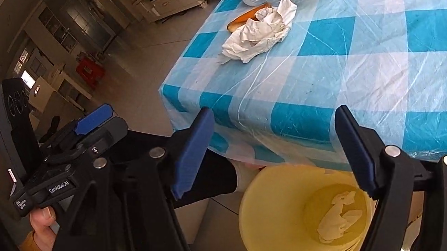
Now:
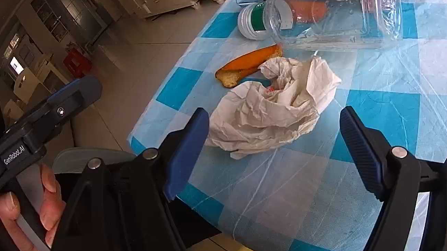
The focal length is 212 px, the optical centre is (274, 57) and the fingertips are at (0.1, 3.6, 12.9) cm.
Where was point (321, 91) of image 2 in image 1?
[285, 11]
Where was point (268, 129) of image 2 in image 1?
[260, 42]
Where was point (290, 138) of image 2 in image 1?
[272, 42]
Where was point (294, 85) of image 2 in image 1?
[273, 14]
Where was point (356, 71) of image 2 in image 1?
[316, 11]
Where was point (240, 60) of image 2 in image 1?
[243, 15]
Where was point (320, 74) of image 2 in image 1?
[285, 4]
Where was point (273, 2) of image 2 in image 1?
out of view
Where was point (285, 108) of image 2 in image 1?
[267, 24]
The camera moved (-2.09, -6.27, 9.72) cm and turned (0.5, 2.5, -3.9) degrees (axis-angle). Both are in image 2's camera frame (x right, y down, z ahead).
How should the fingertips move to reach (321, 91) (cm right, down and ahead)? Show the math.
Match in image 1: (285, 11)
Lens distortion: small
Corrected for the turn = (285, 11) rotated by (-0.5, -2.5, 3.9) degrees = (279, 14)
Disparity in y = 14 - 91 = -77 px
Pixels from centre = 14 - 57 = -43 px
Depth = (focal length · move down - pixels from centre · move ahead) / disparity = (212 · (-6.27) - (-43) · 9.72) / (-77) = (-1329.24 - (-417.96)) / (-77) = -911.28 / (-77) = 11.8 cm
Right of the camera = (x - centre x) · depth / focal length = (321 - 274) · 11.8 / 212 = 2.6 cm
Down from the camera = (y - centre y) · depth / focal length = (91 - 57) · 11.8 / 212 = 1.9 cm
From the fingertips = (right, down, depth) - fingertips = (2.6, 1.9, 11.8) - (0.1, 3.6, 12.9) = (2.5, -1.7, -1.1) cm
If I closed now, would that point be between the fingertips? no
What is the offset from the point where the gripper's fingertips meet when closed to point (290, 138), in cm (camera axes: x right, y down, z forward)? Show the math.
Match in image 1: (272, 42)
Lens distortion: small
Corrected for the turn = (272, 42) rotated by (-0.5, -2.5, 3.9) degrees = (264, 43)
Disparity in y = 43 - 138 = -95 px
Pixels from centre = 43 - 57 = -14 px
Depth = (focal length · move down - pixels from centre · move ahead) / disparity = (212 · (-6.27) - (-14) · 9.72) / (-95) = (-1329.24 - (-136.08)) / (-95) = -1193.16 / (-95) = 12.6 cm
Right of the camera ≈ 1.0 cm
Down from the camera ≈ 5.1 cm
From the fingertips = (right, down, depth) - fingertips = (1.0, 5.1, 12.6) - (0.1, 3.6, 12.9) = (0.9, 1.5, -0.3) cm
If I closed now, would that point be between the fingertips? maybe
